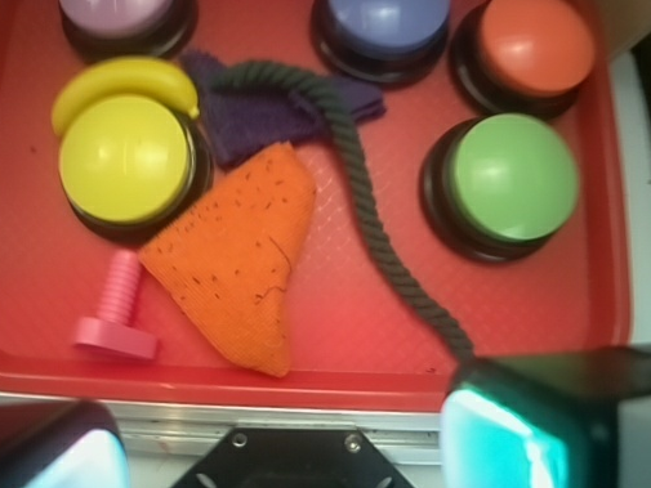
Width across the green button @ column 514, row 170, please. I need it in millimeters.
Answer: about 71 mm
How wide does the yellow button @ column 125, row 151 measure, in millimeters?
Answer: about 70 mm
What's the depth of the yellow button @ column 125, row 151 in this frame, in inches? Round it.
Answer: about 9 in
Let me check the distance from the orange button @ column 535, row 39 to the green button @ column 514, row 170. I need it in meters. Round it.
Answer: about 0.08 m
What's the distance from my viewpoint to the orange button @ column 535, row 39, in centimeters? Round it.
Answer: about 23 cm
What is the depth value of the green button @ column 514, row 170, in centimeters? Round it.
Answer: about 22 cm
